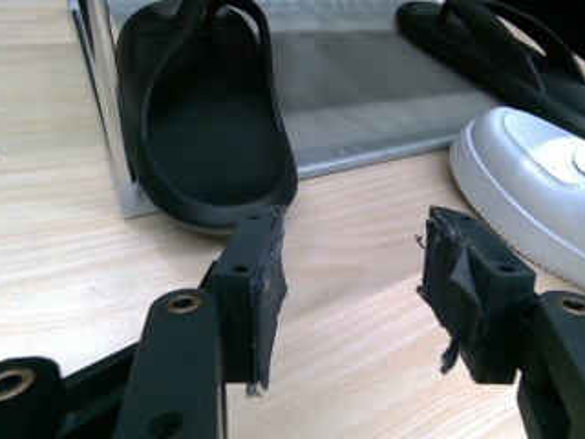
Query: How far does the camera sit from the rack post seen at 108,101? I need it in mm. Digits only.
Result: 178
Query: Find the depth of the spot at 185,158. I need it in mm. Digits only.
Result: 224
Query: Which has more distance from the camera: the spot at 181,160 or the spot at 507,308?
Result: spot at 181,160
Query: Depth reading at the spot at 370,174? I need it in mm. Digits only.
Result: 298
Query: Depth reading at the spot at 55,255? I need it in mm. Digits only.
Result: 214
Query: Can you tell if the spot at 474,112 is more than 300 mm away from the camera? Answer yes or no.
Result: yes
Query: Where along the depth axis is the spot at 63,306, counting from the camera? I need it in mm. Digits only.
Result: 197
